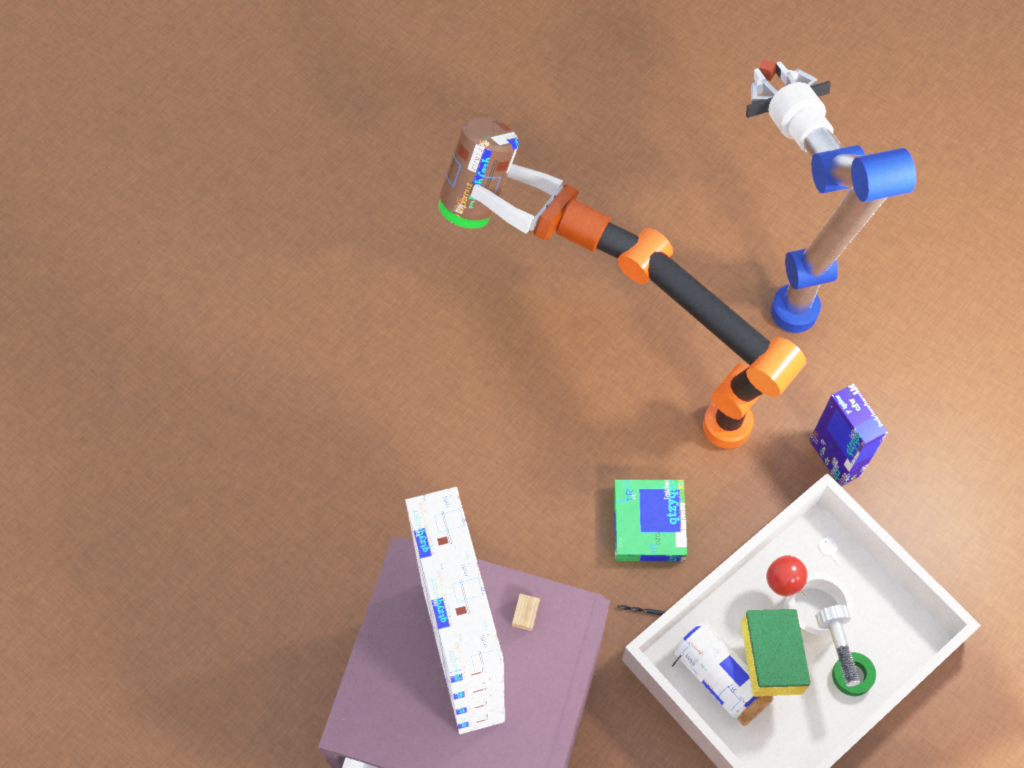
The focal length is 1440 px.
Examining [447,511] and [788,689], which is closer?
[447,511]

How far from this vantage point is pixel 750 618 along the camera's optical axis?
201.2 cm

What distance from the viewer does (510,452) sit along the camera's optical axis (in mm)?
2218

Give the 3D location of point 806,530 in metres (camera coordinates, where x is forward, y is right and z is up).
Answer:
(2.162, 0.441, -0.219)

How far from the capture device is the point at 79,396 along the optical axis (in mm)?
2258

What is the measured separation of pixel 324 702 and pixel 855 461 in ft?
2.76

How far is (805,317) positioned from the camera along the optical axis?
7.471 ft

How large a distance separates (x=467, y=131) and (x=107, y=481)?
761 millimetres

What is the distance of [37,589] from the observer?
2127mm

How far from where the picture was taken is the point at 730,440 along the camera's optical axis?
219.2 cm

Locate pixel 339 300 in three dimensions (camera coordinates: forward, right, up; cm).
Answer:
(233.0, -27.8, 13.5)

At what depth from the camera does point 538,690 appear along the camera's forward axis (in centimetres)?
173.7

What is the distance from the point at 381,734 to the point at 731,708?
0.55 m

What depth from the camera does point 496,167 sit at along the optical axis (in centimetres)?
210.5

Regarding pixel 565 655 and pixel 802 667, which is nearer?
pixel 565 655

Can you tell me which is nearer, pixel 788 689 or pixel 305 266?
pixel 788 689

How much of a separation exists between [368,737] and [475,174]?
32.86 inches
